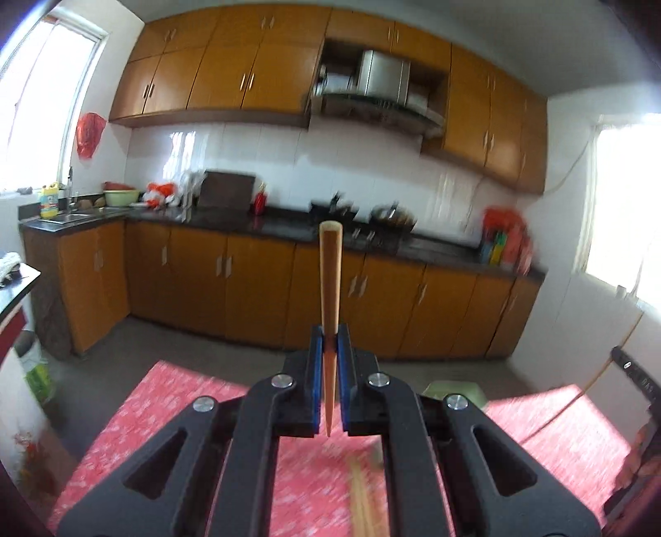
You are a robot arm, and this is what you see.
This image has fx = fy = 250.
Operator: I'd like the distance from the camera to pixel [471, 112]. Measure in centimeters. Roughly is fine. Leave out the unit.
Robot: 132
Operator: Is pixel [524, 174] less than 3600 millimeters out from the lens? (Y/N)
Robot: Y
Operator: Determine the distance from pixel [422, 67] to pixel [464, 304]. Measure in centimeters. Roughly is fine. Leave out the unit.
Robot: 168
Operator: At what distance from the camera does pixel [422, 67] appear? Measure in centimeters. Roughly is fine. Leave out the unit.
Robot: 127
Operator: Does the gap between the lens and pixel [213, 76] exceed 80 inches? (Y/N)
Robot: N
